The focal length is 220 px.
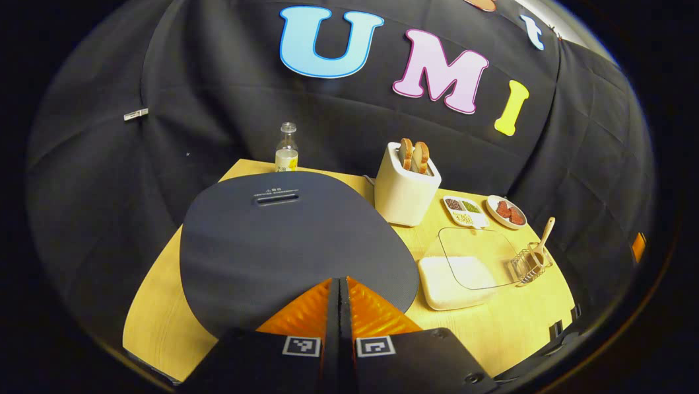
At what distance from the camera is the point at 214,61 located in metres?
0.43

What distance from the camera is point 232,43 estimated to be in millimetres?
407

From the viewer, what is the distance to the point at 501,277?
1.410 ft

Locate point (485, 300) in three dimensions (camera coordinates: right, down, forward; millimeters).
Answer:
(288, 247, 322)

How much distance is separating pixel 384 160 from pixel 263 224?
43.2cm

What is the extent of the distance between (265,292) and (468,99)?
2.738ft

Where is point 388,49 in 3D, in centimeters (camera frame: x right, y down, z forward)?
(13.2, -51.3, 49.6)

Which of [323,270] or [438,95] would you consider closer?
[323,270]

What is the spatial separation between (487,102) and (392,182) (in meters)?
0.58

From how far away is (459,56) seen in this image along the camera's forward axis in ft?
1.61

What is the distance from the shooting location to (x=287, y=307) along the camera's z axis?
10.8 cm

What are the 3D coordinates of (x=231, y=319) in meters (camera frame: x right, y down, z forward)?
(-0.089, 0.111, 0.119)

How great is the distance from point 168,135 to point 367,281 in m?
0.83

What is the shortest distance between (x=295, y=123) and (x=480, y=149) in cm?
72.5

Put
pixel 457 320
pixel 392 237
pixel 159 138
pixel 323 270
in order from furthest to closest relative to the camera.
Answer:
pixel 159 138
pixel 457 320
pixel 392 237
pixel 323 270

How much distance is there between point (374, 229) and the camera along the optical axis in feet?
0.74

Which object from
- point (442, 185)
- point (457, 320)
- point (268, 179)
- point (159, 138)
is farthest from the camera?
point (442, 185)

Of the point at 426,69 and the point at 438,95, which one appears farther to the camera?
the point at 438,95

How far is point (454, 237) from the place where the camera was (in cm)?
43.6

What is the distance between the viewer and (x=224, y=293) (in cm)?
13.7

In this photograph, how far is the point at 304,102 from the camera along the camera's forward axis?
0.58 meters
